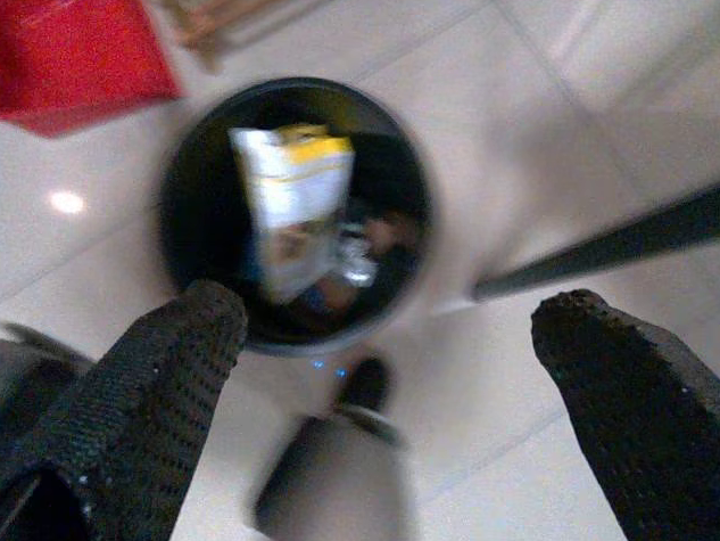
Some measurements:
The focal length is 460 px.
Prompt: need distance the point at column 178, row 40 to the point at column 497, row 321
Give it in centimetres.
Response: 59.9

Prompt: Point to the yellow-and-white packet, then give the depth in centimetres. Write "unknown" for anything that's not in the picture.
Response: column 292, row 190, 47.8 centimetres

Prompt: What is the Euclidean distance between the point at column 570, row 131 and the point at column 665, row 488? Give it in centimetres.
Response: 69.8

